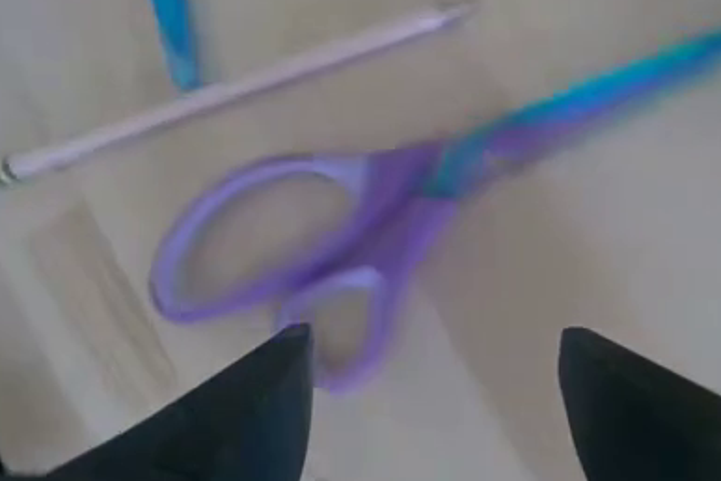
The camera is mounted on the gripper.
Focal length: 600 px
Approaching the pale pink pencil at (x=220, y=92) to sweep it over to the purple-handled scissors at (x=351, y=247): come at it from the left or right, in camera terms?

left

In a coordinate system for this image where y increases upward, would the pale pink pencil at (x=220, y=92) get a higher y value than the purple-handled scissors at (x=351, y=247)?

yes

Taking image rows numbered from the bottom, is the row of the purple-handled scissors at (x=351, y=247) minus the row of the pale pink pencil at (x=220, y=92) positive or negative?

negative

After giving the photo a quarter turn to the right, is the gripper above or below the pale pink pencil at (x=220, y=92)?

below

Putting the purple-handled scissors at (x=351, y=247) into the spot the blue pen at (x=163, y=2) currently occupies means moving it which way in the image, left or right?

left

